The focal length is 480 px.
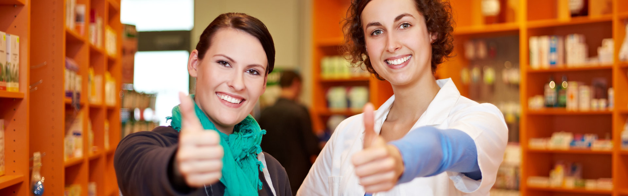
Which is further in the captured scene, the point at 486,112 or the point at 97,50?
the point at 97,50

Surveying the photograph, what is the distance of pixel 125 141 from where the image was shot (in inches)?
44.6

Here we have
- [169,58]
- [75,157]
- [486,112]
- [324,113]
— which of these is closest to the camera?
[486,112]

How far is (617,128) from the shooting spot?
3.81m

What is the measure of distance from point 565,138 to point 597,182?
0.43 meters

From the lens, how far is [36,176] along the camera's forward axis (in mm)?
2361

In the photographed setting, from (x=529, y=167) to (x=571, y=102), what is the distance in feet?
2.21

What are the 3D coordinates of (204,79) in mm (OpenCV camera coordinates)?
(-310, -53, 1355)

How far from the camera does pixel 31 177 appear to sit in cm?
237

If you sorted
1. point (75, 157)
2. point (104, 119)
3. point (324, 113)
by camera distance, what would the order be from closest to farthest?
point (75, 157) < point (104, 119) < point (324, 113)

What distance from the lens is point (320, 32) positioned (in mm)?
5453

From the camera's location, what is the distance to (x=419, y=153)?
871mm

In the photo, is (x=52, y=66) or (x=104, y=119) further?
(x=104, y=119)

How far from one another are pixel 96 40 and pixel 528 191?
3.80m

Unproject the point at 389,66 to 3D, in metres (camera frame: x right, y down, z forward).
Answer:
(0.26, -0.11, 1.67)

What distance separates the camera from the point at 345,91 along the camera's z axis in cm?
538

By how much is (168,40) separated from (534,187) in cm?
505

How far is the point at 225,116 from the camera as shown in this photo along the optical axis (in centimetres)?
134

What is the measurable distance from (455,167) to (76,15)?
9.05 feet

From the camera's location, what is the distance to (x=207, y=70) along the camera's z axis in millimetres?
1353

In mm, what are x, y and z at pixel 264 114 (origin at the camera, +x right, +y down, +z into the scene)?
(-444, 151, 4270)

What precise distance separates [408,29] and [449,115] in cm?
34

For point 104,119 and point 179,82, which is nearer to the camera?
point 104,119
